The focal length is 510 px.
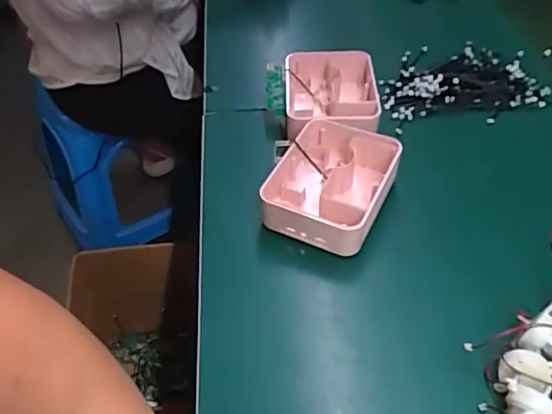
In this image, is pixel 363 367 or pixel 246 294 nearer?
pixel 363 367

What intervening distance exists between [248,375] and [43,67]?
76.6 centimetres

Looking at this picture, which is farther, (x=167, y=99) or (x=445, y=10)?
(x=167, y=99)

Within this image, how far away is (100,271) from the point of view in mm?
1018

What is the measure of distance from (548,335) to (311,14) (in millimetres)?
673

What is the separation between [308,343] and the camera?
413 millimetres

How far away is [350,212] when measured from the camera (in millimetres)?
447

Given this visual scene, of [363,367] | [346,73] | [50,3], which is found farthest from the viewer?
[50,3]

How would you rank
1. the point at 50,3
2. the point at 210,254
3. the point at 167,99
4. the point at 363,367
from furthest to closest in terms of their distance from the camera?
the point at 167,99 > the point at 50,3 > the point at 210,254 > the point at 363,367

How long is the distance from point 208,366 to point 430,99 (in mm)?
392

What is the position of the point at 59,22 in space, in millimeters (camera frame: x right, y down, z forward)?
(-319, -272, 734)

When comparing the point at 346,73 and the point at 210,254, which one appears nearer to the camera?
the point at 210,254

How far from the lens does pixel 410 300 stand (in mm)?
437

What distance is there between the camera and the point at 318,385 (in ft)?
1.26

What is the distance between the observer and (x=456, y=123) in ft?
1.92

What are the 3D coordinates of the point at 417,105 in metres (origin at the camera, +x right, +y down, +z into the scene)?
(0.163, -0.117, 0.599)

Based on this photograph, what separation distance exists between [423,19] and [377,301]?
598mm

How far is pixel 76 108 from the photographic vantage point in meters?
1.01

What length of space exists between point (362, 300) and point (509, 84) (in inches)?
13.61

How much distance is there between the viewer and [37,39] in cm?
85.2

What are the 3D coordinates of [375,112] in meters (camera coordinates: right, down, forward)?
(0.103, -0.099, 0.539)

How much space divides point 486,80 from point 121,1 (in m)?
0.51

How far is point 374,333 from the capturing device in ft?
1.35
